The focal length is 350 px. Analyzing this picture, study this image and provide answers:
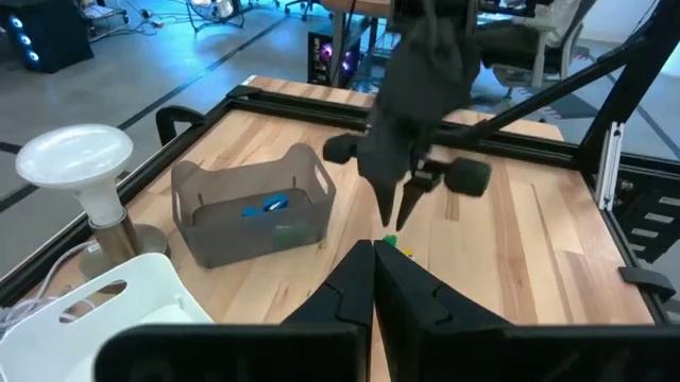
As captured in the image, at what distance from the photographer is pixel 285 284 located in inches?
16.68

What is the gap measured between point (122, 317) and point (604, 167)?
2.472 ft

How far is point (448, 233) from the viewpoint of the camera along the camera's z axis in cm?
51.0

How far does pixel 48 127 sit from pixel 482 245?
9.130 feet

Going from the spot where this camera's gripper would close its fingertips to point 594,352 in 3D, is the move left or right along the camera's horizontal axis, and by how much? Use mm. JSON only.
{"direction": "right", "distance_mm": 17}

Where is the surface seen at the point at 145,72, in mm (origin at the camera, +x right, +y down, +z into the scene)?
(-1703, -1053, 2947)

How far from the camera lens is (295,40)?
149.22 inches

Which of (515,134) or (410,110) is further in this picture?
(515,134)

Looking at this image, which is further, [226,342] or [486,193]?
[486,193]

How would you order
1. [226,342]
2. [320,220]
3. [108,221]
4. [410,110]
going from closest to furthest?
1. [226,342]
2. [410,110]
3. [108,221]
4. [320,220]

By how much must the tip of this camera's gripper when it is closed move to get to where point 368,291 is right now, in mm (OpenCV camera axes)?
(-5, 1, -39)

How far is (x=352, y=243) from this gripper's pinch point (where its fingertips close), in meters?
0.378

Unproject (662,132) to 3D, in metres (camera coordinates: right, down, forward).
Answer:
(2.556, -0.498, 2.719)

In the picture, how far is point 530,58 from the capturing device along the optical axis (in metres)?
2.076

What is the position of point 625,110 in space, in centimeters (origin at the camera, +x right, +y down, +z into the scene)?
(48.3, -14.3, 58.1)

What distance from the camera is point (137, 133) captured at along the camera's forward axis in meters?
2.245

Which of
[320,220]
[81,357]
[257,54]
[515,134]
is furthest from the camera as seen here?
[257,54]

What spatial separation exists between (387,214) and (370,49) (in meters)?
2.883

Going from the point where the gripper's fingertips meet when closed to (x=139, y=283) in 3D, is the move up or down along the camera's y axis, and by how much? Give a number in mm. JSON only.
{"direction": "down", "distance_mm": 73}

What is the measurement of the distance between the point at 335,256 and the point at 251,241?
0.112 meters

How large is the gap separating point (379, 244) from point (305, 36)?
4.270m

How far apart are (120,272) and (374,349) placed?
0.269 metres

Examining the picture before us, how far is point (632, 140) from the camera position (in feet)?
8.469

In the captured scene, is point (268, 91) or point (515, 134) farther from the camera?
point (268, 91)

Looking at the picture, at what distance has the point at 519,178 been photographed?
631 mm

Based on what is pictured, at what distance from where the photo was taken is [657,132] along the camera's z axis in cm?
271.4

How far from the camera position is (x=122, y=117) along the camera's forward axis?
7.821 feet
